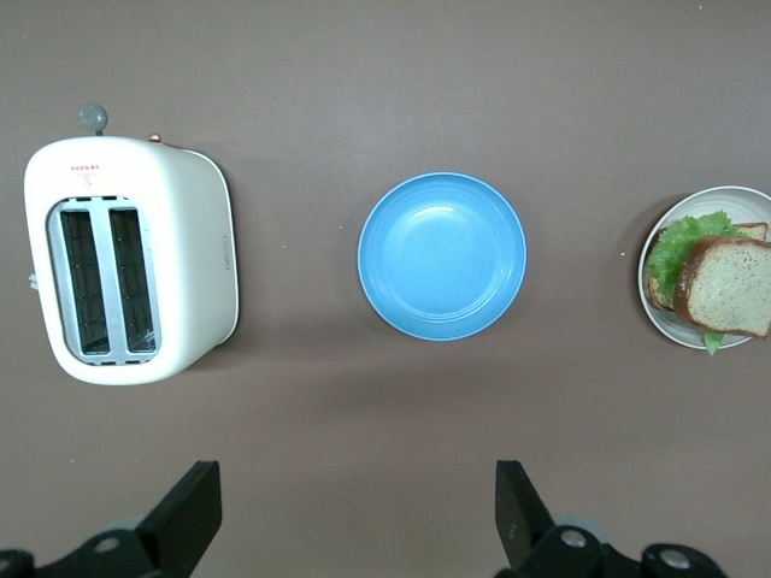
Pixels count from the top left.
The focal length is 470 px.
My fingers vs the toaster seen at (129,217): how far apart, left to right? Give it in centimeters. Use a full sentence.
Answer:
To be in line with the toaster seen at (129,217), the fingertips should slide 23 cm left.
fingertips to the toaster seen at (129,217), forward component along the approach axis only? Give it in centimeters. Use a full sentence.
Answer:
For the fingertips to be even with the toaster seen at (129,217), the arm must advance 27 cm.
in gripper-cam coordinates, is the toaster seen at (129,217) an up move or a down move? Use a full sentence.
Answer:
In image space, the end effector points at the toaster seen at (129,217) after moving up.
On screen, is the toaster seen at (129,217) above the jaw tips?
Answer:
Yes.
